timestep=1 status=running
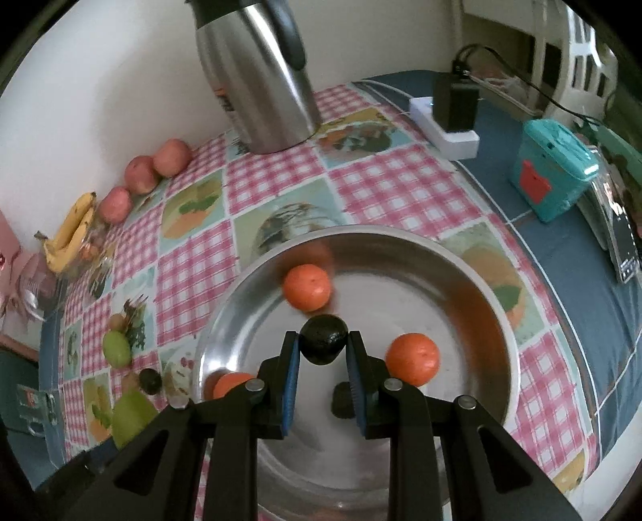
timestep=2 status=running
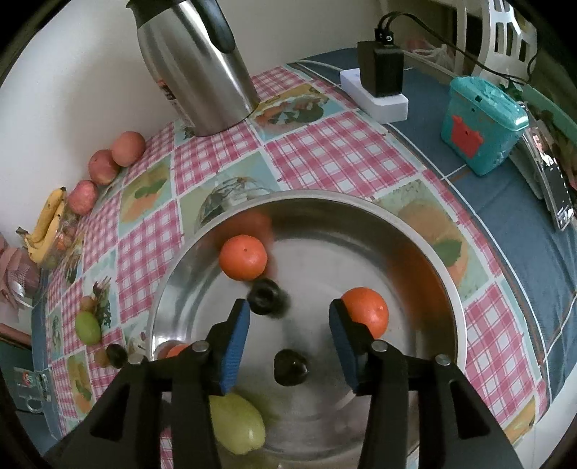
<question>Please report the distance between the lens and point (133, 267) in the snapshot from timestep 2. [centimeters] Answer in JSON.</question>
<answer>{"estimate_cm": 22.5}</answer>
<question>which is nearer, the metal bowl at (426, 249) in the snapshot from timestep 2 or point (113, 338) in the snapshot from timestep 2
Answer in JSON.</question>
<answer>{"estimate": "metal bowl at (426, 249) in the snapshot from timestep 2"}</answer>
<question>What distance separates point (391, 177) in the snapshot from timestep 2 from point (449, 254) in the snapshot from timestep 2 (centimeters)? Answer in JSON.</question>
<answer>{"estimate_cm": 8.8}</answer>
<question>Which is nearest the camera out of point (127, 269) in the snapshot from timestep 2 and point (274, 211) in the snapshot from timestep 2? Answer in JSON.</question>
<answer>{"estimate": "point (274, 211) in the snapshot from timestep 2"}</answer>
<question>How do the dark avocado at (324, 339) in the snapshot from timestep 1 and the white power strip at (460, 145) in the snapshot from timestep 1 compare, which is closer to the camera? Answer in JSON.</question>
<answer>{"estimate": "dark avocado"}</answer>
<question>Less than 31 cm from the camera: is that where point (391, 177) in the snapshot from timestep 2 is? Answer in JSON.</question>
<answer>{"estimate": true}</answer>
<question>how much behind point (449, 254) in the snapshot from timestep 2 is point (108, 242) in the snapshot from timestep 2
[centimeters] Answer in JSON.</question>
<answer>{"estimate_cm": 11.6}</answer>
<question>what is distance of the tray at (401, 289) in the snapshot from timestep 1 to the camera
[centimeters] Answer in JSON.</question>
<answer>{"estimate_cm": 18.3}</answer>
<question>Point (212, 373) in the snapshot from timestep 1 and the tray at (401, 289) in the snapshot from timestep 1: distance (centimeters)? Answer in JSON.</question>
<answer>{"estimate_cm": 16.4}</answer>
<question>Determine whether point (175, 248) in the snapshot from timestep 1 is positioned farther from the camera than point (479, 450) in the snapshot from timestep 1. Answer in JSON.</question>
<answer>{"estimate": true}</answer>
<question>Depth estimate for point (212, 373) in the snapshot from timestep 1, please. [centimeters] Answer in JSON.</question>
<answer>{"estimate_cm": 17.2}</answer>
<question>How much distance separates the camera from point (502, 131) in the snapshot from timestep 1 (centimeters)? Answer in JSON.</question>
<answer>{"estimate_cm": 23.6}</answer>
